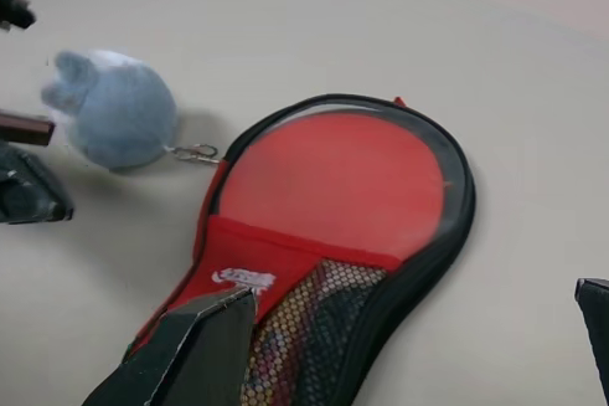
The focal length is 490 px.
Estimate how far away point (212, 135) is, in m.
0.372
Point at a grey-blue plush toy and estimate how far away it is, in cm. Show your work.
Pixel: (113, 104)
Edge pixels: (89, 159), (130, 58)
Apparent size = √((130 − 89)² + (159 − 58)²) = 109 px
Actual size ≈ 7.4 cm
Distance from the camera = focal length × actual size ÷ apparent size = 490 × 7.4 ÷ 109 = 33.3 cm
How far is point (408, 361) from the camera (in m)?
0.256
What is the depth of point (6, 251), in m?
0.297
